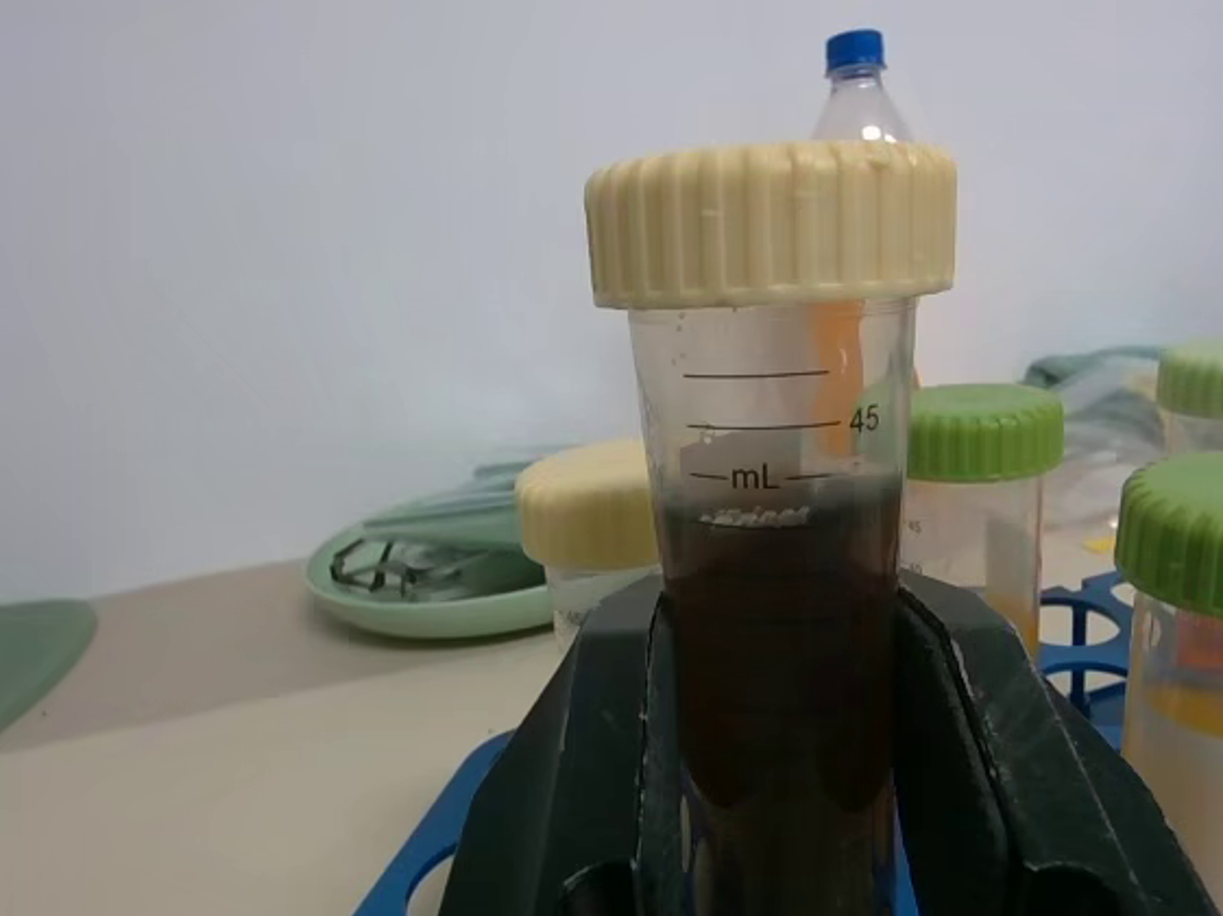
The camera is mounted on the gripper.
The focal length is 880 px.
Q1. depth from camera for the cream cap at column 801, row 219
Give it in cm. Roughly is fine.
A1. The camera is 7 centimeters from the cream cap at column 801, row 219.

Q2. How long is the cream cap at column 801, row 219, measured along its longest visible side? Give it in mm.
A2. Around 32 millimeters, longest side.

